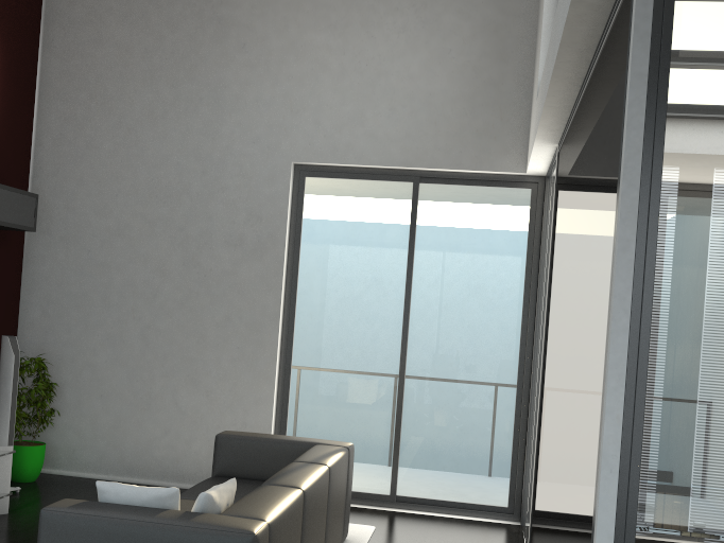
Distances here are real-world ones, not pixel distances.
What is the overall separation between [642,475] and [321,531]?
2.72 meters

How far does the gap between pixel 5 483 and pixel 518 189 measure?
14.3ft

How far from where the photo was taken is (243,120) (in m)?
7.65

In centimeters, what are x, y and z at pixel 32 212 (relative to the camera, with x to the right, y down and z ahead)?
(-260, -46, 735)

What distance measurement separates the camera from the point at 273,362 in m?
7.52

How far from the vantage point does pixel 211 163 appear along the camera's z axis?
767 centimetres

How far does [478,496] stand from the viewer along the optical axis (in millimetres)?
7380

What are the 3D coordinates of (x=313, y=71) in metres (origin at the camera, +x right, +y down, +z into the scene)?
(-0.39, -1.60, 7.60)

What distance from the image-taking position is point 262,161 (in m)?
7.61

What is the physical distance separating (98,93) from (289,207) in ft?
6.22

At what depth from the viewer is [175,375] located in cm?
762

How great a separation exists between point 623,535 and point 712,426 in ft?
1.32

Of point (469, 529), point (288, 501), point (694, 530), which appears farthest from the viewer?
point (469, 529)

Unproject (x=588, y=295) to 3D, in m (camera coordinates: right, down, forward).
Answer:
(0.84, 0.09, 3.52)

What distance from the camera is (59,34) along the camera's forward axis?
25.9 feet

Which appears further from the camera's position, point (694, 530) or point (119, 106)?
point (119, 106)

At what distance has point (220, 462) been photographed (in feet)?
20.3

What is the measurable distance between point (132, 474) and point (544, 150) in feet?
13.7

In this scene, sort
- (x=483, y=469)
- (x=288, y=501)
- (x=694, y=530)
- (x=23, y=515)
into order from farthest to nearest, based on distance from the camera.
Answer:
(x=483, y=469) → (x=23, y=515) → (x=288, y=501) → (x=694, y=530)

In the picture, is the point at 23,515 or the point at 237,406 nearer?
the point at 23,515

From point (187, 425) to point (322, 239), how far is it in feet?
6.16

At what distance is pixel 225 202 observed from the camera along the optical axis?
7641 millimetres

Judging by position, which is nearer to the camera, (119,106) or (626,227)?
(626,227)
